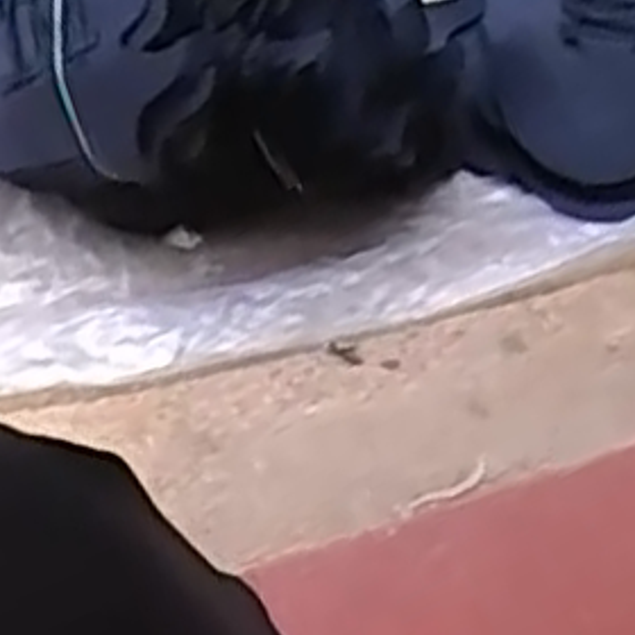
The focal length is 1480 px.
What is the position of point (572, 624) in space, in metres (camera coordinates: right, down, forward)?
(0.146, 0.178, 0.871)

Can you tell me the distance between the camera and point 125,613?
468 millimetres

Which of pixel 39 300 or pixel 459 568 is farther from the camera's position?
pixel 39 300

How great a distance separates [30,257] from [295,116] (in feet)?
0.68

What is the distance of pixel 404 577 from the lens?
86.5 cm

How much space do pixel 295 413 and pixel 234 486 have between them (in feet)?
0.23

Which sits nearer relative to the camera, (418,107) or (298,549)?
(298,549)

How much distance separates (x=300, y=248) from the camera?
1014 mm

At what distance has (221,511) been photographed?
0.90 meters

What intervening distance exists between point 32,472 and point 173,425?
0.48 m

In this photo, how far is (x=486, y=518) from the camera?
90.5cm

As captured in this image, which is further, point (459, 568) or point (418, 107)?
point (418, 107)

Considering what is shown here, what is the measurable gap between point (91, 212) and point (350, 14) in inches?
8.61

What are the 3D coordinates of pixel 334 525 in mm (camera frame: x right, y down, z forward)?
(10, 123, 884)

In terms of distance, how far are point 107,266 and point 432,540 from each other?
294 millimetres

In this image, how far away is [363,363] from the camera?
979 millimetres

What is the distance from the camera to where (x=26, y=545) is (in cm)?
45.2

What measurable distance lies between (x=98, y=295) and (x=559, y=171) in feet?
1.14

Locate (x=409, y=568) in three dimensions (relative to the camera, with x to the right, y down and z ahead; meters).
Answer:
(0.053, 0.146, 0.870)

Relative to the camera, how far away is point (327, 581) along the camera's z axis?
852mm

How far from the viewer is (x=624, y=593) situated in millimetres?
887
